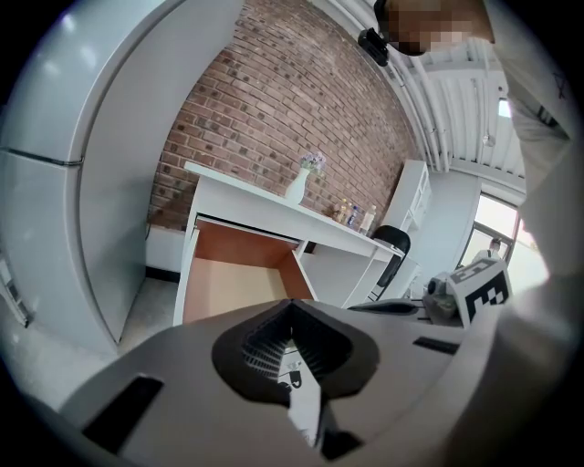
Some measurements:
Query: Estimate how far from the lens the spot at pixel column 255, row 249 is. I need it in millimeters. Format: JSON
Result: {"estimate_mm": 382}
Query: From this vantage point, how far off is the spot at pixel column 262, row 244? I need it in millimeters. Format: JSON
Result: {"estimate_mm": 380}
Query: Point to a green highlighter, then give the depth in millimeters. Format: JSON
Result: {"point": null, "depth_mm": null}
